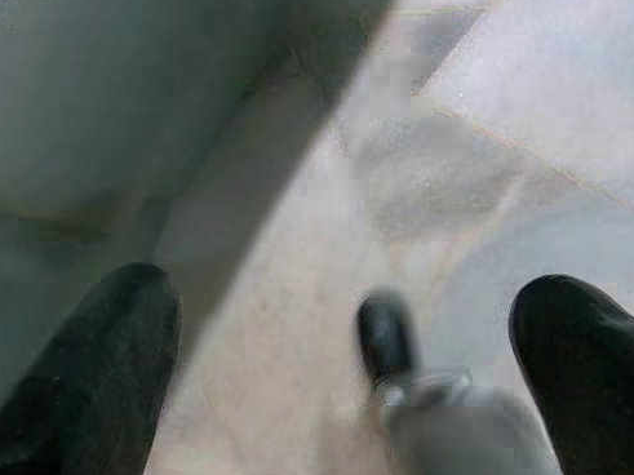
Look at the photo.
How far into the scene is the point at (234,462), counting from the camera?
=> approximately 66.9 centimetres
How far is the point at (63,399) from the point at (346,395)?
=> approximately 62.2 centimetres
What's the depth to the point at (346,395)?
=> approximately 65.3 centimetres
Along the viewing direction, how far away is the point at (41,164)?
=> approximately 30.6 centimetres
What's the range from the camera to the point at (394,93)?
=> approximately 65.5 centimetres
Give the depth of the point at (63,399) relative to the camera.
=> approximately 6.1 centimetres
